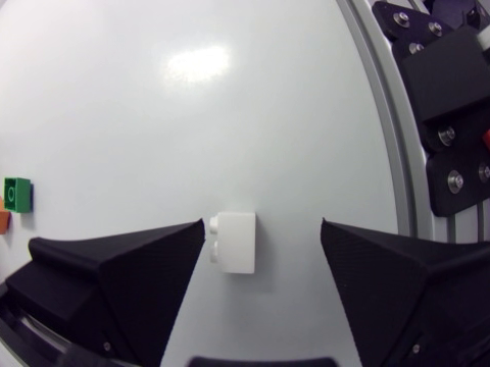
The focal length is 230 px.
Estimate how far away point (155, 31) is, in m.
0.161
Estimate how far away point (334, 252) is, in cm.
9.3
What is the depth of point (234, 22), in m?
0.164
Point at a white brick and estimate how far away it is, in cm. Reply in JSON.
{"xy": [234, 242], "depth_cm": 11.1}
